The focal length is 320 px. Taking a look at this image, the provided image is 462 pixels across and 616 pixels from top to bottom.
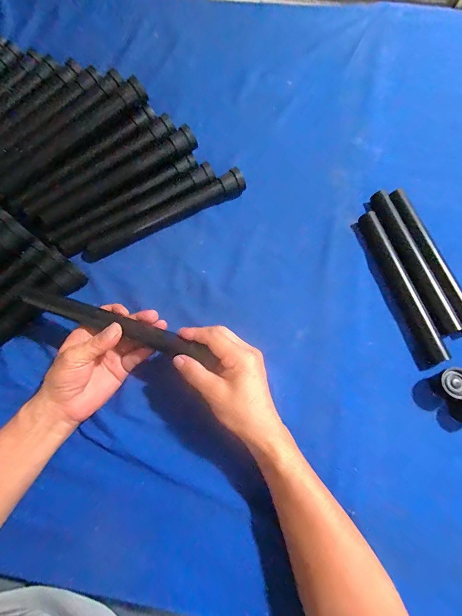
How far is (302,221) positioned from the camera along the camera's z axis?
467 mm

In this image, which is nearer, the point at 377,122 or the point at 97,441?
the point at 97,441

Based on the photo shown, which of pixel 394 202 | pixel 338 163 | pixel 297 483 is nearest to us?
pixel 297 483

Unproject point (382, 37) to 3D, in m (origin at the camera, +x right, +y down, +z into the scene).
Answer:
(0.280, -0.497, 0.575)

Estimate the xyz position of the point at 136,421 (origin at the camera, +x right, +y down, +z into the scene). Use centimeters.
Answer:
(-12.0, 14.4, 40.2)

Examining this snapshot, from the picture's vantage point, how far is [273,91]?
1.799ft

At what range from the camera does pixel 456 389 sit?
0.363 m

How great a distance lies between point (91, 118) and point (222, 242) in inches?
10.14

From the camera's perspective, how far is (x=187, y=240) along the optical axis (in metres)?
0.461

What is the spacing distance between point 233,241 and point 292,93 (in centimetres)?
30.9

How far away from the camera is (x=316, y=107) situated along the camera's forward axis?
538 mm

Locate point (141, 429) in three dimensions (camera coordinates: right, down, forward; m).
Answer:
(-0.113, 0.153, 0.401)

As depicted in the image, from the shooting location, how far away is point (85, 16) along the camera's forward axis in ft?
2.089

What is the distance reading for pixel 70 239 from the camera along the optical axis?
0.449m

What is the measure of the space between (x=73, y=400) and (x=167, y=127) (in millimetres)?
390

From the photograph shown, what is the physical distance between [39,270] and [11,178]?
13.2cm

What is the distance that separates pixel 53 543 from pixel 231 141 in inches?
23.37

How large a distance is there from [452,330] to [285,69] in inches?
20.51

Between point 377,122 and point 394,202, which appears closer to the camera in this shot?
point 394,202

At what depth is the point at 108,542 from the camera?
1.199 ft

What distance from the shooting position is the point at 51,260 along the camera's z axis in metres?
0.442

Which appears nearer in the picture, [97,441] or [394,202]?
[97,441]

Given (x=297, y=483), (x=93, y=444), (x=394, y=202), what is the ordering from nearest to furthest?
(x=297, y=483) < (x=93, y=444) < (x=394, y=202)
